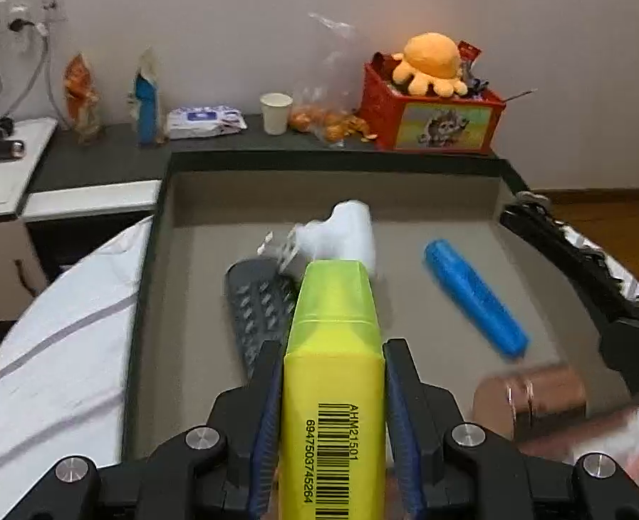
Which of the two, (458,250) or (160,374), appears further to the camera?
(458,250)

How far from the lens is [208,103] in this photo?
107.7 centimetres

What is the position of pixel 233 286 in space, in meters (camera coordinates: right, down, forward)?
(-0.053, 0.016, 0.267)

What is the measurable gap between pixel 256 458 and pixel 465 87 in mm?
1082

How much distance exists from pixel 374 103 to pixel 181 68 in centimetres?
50.0

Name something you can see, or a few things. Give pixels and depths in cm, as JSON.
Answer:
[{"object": "white bottle", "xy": [347, 228], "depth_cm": 26.6}, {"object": "blue case", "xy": [476, 299], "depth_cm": 28.8}, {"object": "orange plush", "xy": [429, 60], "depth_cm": 93.9}, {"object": "grey tray", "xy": [169, 314], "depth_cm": 27.0}, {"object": "dark remote", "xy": [258, 314], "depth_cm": 25.6}, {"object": "paper cup", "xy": [276, 112], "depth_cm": 101.9}]

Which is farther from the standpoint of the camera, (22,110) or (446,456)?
(22,110)

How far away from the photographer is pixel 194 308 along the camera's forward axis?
0.909 ft

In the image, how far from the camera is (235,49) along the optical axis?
3.244 ft

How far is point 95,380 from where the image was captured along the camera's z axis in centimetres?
23.2

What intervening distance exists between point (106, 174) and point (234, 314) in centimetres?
78.8

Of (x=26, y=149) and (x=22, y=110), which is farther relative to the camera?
(x=22, y=110)

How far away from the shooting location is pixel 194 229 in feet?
1.074

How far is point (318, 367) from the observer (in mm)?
104

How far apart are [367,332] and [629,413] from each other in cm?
20.1

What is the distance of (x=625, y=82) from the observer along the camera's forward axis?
4.295 ft

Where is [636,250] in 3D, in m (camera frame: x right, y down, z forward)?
(1.388, -0.025, 1.562)

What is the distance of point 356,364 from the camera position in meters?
0.104
